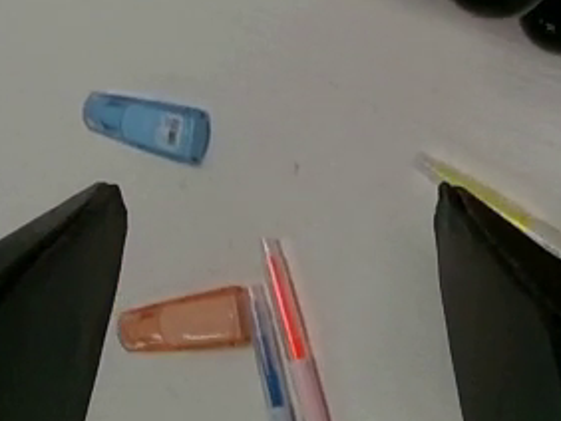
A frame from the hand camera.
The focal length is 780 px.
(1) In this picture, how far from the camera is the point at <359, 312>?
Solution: 328 millimeters
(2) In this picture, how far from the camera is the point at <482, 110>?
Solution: 289 millimeters
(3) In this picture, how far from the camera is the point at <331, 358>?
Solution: 338 millimeters
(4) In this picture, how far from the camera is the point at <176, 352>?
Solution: 395 millimeters
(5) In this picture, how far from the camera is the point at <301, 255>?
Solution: 345 millimeters
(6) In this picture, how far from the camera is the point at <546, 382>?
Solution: 85 millimeters
